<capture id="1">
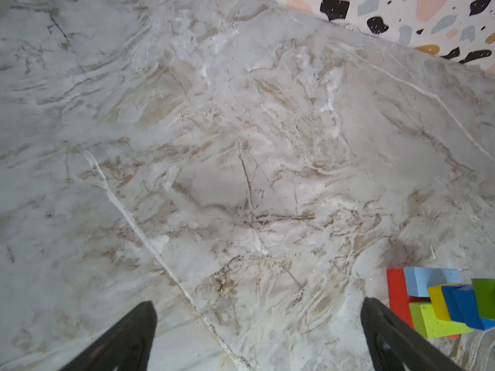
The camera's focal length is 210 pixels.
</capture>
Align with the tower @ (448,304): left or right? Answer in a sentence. I'm going with right.
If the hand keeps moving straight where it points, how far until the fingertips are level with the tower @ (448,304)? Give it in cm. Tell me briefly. 7.5 cm along the approach axis.
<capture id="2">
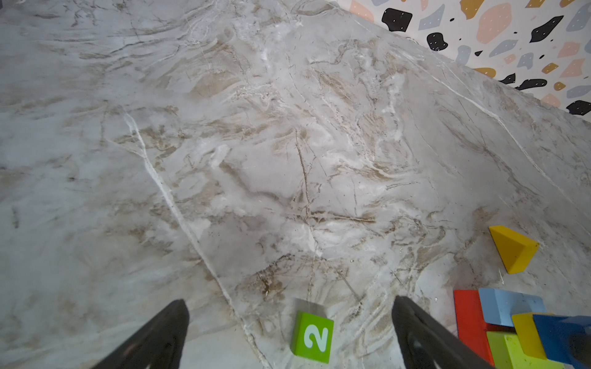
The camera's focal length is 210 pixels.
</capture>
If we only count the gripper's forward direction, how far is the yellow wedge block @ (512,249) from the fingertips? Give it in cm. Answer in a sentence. The yellow wedge block @ (512,249) is 13.8 cm ahead.
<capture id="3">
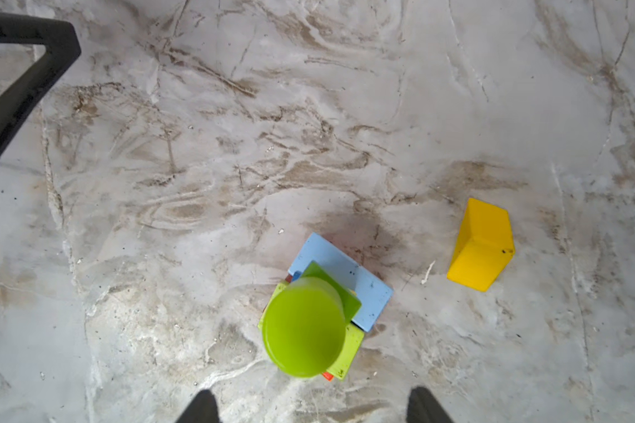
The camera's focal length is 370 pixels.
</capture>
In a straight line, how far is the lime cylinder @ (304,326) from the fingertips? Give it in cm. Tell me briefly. Looks like 3.6 cm.
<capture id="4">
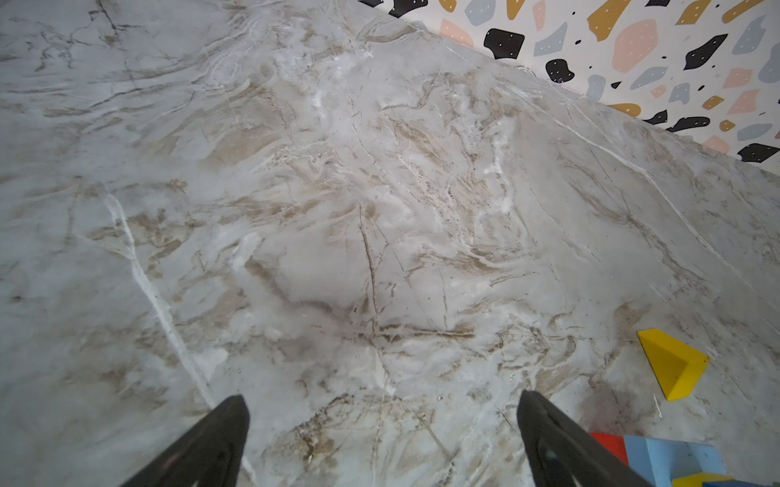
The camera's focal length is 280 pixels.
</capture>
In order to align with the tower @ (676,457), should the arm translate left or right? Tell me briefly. Right!
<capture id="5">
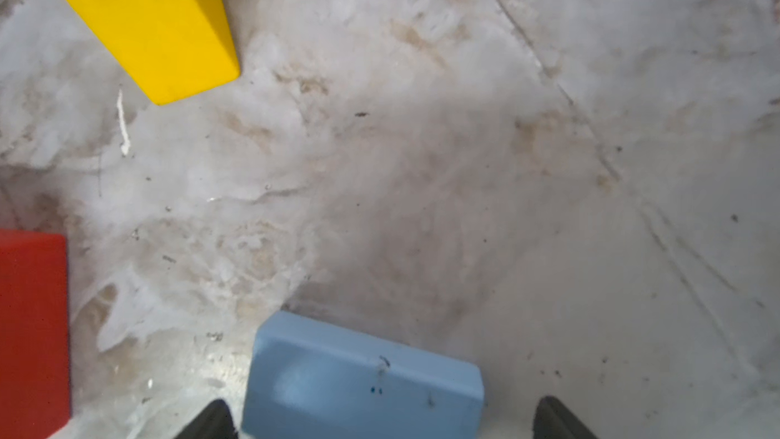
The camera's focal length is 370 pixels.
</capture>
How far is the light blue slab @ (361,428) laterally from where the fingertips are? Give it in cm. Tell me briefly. 0.5 cm left.
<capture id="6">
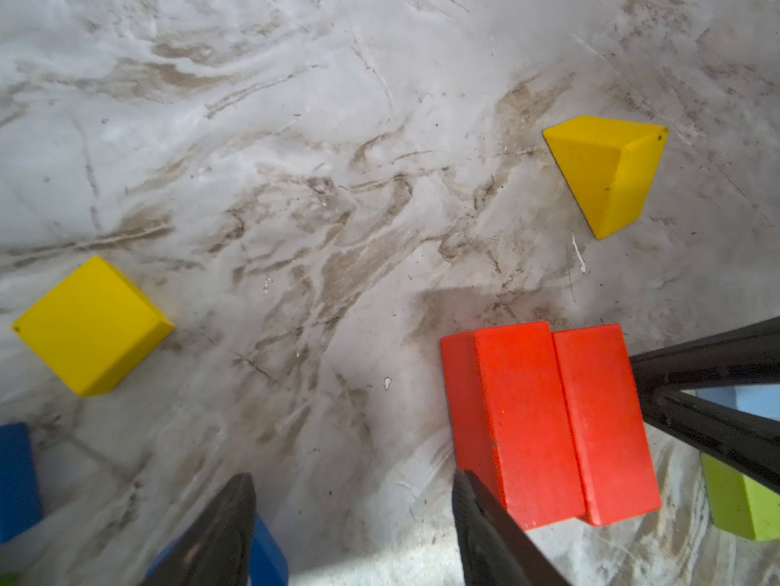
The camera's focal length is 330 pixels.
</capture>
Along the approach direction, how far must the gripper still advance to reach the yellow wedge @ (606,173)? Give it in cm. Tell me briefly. About 9.2 cm.
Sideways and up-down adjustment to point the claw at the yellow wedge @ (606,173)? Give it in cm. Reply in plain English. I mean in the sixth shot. 11.2 cm right and 7.1 cm up to line up with the yellow wedge @ (606,173).
